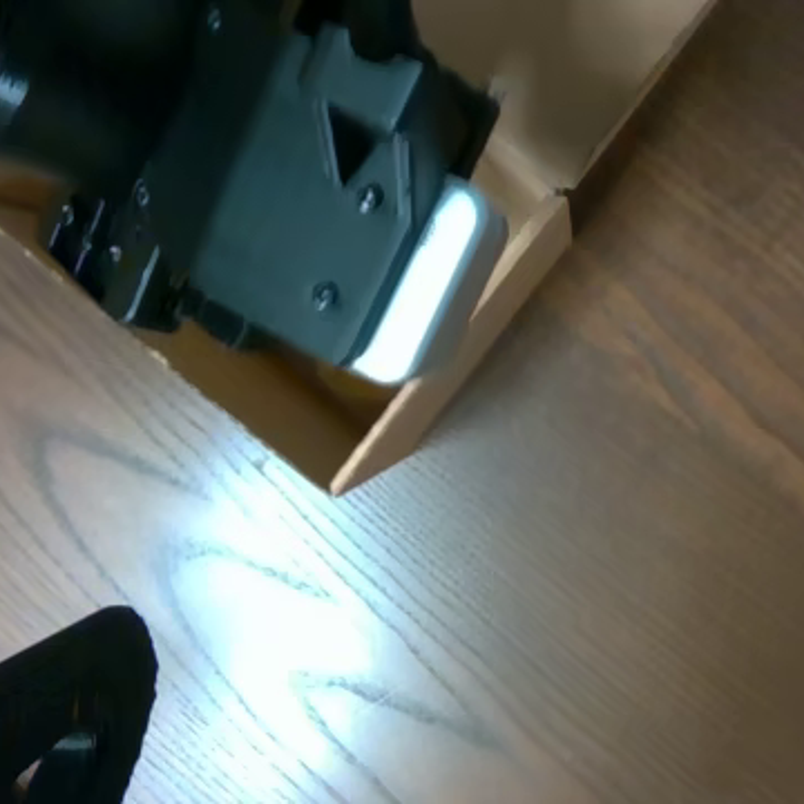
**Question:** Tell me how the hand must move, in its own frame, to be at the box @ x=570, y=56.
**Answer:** Right 2.6 centimetres, up 7.5 centimetres and forward 18.6 centimetres

